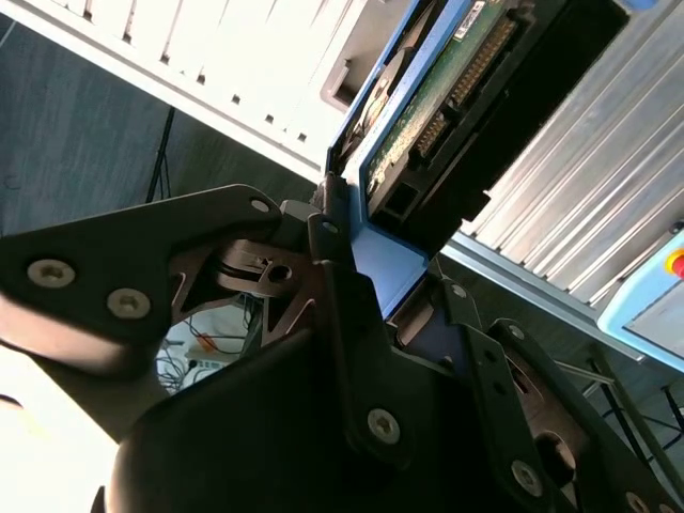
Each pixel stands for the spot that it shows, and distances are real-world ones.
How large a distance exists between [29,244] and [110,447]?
0.117ft

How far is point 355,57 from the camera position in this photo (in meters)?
0.41

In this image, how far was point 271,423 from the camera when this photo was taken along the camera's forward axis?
0.211ft

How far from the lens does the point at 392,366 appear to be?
0.265 ft

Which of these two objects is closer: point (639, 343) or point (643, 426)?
point (639, 343)

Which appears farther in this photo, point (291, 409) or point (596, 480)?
point (596, 480)

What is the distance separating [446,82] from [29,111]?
157.0cm

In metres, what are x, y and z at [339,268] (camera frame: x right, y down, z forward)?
(0.000, 0.003, 0.096)

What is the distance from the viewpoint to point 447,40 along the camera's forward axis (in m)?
0.14

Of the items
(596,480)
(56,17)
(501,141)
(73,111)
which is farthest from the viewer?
(73,111)

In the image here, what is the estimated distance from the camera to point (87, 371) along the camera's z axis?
0.07m

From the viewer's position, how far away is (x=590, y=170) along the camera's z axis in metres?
0.47

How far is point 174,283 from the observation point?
0.298 feet

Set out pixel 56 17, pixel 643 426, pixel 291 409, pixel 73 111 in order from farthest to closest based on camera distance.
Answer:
1. pixel 643 426
2. pixel 73 111
3. pixel 56 17
4. pixel 291 409

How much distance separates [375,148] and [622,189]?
1.484 ft

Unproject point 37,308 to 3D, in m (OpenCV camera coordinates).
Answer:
(-0.044, 0.008, 0.061)

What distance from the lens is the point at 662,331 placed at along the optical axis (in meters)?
0.54

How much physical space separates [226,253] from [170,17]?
1.342ft

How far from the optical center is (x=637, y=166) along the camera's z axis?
467mm

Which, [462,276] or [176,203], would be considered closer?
[176,203]

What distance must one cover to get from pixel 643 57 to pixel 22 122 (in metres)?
1.58

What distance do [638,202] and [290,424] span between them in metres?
0.56

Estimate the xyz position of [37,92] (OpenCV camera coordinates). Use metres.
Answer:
(-0.901, -0.481, 1.245)
